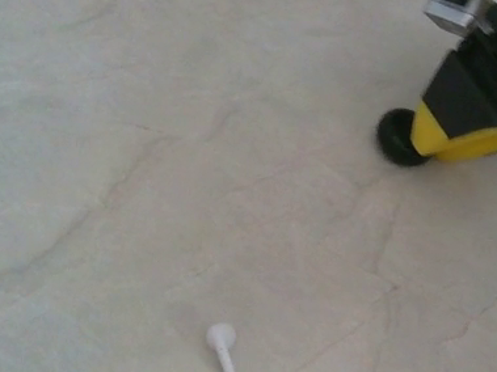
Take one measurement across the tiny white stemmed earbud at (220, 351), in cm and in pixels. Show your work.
True size ≈ 2.6 cm
Edges: (220, 322), (221, 371)
Size in the image = √((221 − 220)² + (371 − 322)²) = 49 px
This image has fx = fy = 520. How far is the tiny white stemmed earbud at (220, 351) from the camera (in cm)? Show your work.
Depth = focal length × true size ÷ size in the image = 520 × 2.6 ÷ 49 = 27.6 cm
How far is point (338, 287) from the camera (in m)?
0.330
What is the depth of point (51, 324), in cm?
26.9
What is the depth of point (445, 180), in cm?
40.6
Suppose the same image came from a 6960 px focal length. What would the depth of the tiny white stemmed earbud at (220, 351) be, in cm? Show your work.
Depth = focal length × true size ÷ size in the image = 6960 × 2.6 ÷ 49 = 369.3 cm
